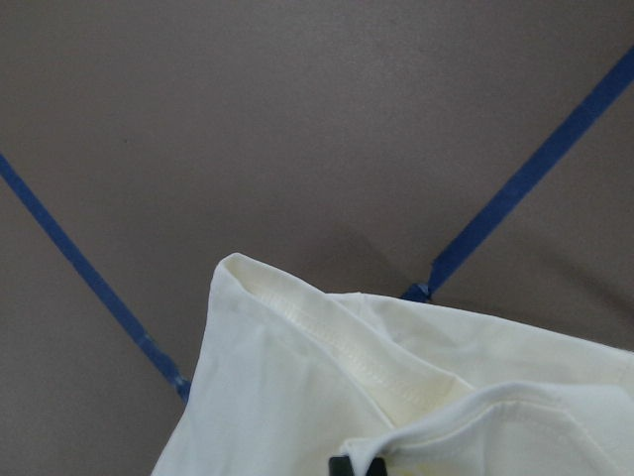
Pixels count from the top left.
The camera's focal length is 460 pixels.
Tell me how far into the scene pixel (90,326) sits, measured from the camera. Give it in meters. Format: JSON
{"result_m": 0.273}
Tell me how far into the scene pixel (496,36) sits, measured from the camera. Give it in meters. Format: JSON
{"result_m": 0.214}
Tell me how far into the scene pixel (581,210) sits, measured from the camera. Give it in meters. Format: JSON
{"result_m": 0.196}
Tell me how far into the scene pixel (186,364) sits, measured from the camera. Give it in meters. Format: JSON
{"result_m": 0.250}
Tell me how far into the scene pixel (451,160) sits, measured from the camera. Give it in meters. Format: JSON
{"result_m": 0.216}
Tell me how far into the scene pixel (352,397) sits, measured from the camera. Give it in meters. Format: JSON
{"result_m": 0.191}
